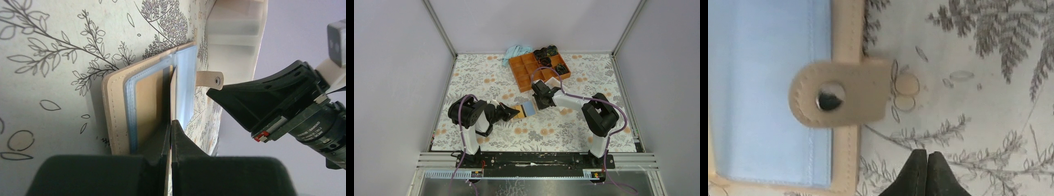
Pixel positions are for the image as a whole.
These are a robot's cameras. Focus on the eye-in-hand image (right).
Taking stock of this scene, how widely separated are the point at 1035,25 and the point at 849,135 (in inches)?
3.43

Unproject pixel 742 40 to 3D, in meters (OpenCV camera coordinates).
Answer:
(-0.052, -0.022, 0.159)

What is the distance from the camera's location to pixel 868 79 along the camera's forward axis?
0.432 feet

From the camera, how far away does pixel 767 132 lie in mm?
172

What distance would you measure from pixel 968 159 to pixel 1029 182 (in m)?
0.03

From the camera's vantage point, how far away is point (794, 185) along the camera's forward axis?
181 millimetres

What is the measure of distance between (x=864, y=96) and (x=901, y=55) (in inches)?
1.25

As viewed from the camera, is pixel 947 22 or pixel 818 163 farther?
pixel 818 163

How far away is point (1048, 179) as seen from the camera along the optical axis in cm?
16.6

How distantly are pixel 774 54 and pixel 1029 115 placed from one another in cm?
10.5

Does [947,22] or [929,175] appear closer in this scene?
[929,175]

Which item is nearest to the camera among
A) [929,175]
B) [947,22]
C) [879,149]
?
[929,175]

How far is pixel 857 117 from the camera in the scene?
133 mm

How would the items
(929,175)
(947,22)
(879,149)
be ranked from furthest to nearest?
1. (879,149)
2. (947,22)
3. (929,175)

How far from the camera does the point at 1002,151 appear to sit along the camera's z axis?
0.538 ft

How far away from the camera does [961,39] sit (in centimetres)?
15.1

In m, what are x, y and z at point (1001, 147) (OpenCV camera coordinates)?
(0.052, 0.021, 0.163)

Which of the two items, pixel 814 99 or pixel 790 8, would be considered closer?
pixel 814 99

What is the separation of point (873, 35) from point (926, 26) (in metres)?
0.02

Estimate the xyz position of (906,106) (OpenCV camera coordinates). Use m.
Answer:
(0.011, 0.003, 0.163)

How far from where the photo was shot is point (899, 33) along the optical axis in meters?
0.15

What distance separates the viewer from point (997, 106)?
157 mm

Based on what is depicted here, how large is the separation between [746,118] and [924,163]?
8.3 cm
